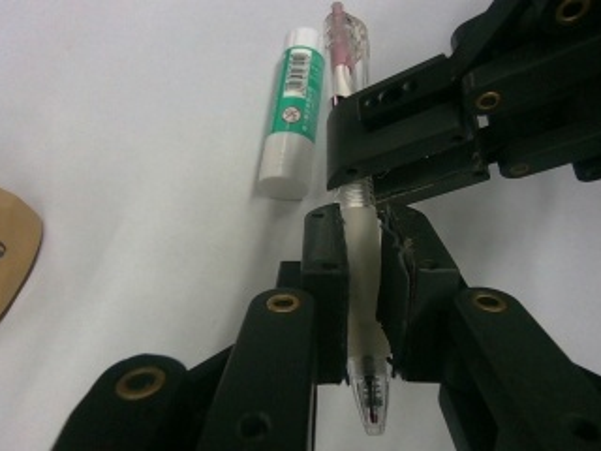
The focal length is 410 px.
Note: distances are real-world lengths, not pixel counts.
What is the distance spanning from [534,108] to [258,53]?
0.655 ft

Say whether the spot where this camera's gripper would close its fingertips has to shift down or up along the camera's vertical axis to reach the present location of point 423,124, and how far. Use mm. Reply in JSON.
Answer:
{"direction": "up", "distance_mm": 31}

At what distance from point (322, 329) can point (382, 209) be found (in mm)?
34

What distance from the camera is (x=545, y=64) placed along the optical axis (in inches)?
2.97

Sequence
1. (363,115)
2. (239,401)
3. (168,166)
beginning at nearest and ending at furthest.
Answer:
(239,401) → (363,115) → (168,166)

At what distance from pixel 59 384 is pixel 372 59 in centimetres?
24.0

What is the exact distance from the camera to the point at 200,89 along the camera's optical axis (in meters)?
0.25

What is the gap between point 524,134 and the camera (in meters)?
0.10

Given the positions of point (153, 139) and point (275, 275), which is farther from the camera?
point (153, 139)

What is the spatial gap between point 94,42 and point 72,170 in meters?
0.09

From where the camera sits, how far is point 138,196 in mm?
224

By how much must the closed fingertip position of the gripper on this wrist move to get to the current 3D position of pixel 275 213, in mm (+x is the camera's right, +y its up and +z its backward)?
(-29, 14, -101)

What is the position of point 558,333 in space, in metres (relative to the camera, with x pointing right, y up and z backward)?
(0.120, -0.050, -0.181)

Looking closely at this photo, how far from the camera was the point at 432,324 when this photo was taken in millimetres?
75

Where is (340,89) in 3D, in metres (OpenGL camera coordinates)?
(0.012, 0.040, -0.120)

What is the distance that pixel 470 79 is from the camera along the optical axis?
3.23 inches

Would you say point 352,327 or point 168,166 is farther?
point 168,166

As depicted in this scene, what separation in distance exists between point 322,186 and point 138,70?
0.461 feet

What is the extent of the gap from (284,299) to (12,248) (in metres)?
0.18

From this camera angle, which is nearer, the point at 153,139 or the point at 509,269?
the point at 509,269

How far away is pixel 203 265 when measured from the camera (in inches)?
8.13

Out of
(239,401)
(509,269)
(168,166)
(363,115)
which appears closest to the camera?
(239,401)

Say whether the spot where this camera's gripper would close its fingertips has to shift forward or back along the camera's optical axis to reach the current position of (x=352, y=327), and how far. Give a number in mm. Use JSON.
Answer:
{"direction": "back", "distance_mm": 24}

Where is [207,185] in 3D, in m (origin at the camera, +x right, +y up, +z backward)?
(-0.050, 0.022, -0.223)

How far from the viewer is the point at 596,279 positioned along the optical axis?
18.9 centimetres

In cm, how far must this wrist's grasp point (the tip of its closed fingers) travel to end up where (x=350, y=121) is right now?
3.6

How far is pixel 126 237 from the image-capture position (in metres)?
0.21
